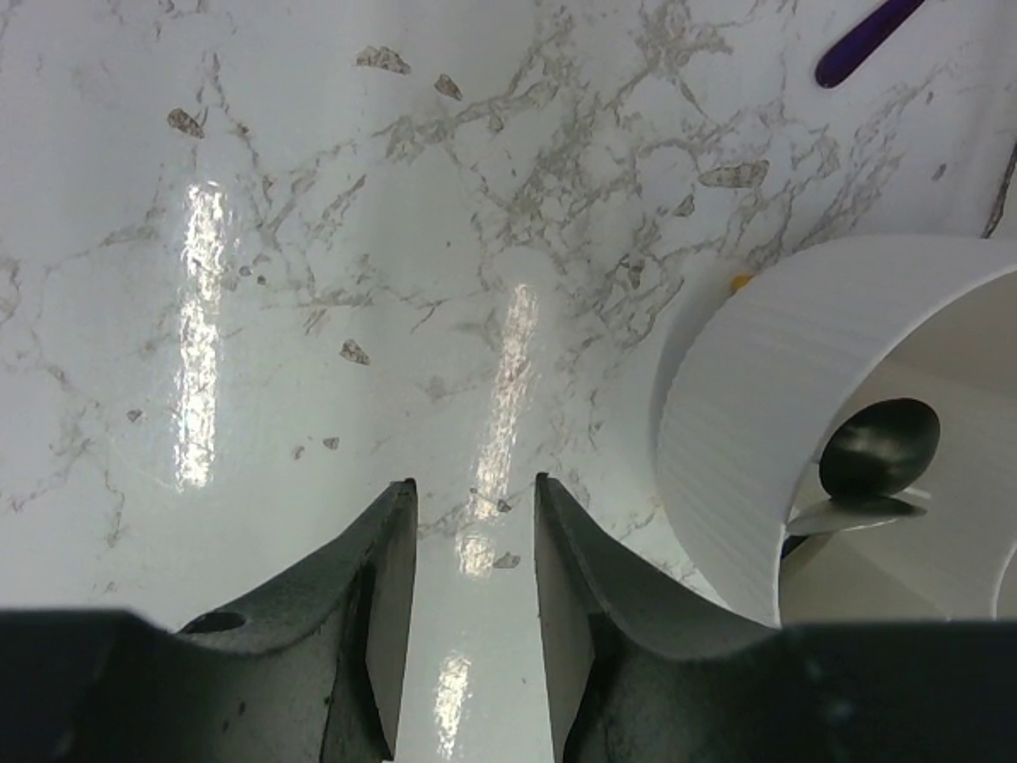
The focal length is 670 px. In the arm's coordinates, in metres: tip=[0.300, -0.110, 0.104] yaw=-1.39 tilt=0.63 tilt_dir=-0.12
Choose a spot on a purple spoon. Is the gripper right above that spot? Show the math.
Purple spoon: pixel (874, 29)
Spot straight below the gripper: (420, 392)
Error right in the picture ≈ 0.160 m
Error up in the picture ≈ 0.121 m
Picture right, in the arm's axes = (cos(yaw), sin(yaw)) = (cos(-1.39), sin(-1.39)) = (0.180, -0.984)
Picture up, in the arm's axes = (-sin(yaw), cos(yaw)) = (0.984, 0.180)
Move = error right × picture right + error up × picture up = 0.160 × (0.180, -0.984) + 0.121 × (0.984, 0.180) = (0.148, -0.136) m
Target = tip + move = (0.300, -0.110) + (0.148, -0.136) = (0.448, -0.246) m
Length of the move = √(0.148² + (-0.136)²) = 0.201 m
Lined up (within 0.02 m)? 0.201 ≥ 0.02, so no
